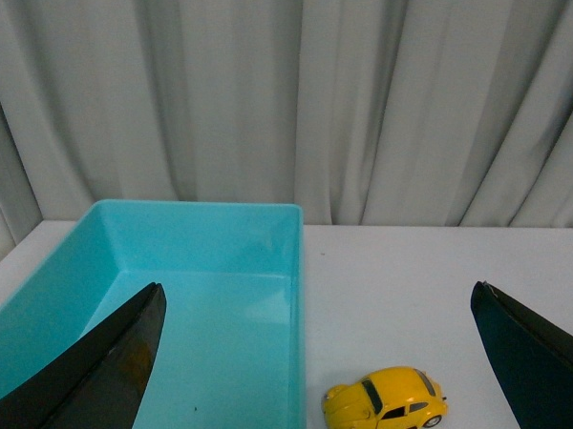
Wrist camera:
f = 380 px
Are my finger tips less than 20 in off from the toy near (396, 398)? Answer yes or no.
yes
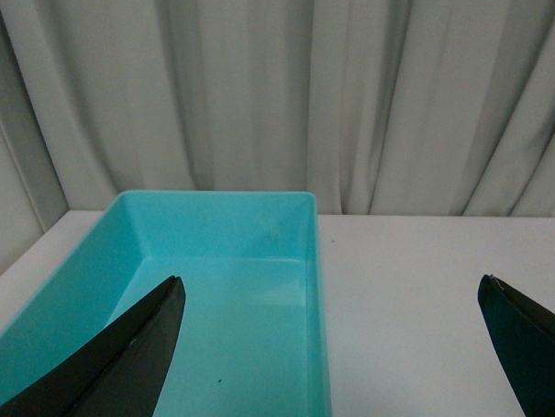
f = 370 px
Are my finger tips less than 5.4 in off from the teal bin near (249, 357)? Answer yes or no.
no
